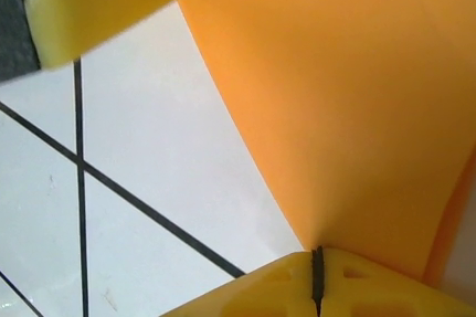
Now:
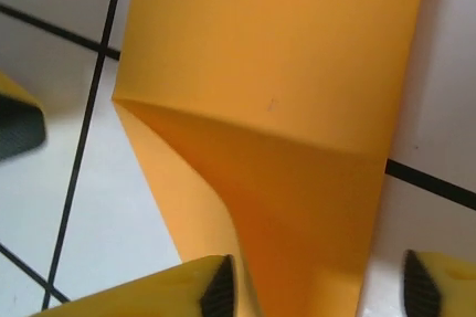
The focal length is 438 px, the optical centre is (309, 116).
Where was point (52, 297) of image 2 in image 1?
[86, 173]
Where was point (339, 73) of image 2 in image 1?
out of view
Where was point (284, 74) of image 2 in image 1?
out of view
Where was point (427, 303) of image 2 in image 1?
on the gripper
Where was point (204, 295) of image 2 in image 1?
on the gripper
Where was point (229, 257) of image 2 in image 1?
on the gripper
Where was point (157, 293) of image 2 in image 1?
on the gripper
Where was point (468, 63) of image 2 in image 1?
out of view
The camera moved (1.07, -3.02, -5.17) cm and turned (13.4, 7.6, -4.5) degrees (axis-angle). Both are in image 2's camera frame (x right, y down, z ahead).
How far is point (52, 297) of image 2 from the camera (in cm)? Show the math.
Match in image 1: (86, 173)
Lens distortion: small
Corrected for the turn = (86, 173) rotated by (-13.4, -7.6, 4.5) degrees = (-18, 269)
Shift in x = -18 − 52 = -70 px
Pixels from centre = -18 − 309 = -327 px
Depth = (focal length × move right − pixels from centre × move ahead) / shift = (438 × 1.07 − (-327) × (-5.17)) / (-70) = (468.66 − 1690.59) / (-70) = -1221.93 / (-70) = 17.5 cm
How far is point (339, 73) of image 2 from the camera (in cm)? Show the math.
Match in image 1: out of view, so can't triangulate
Depth ≈ 11.9 cm
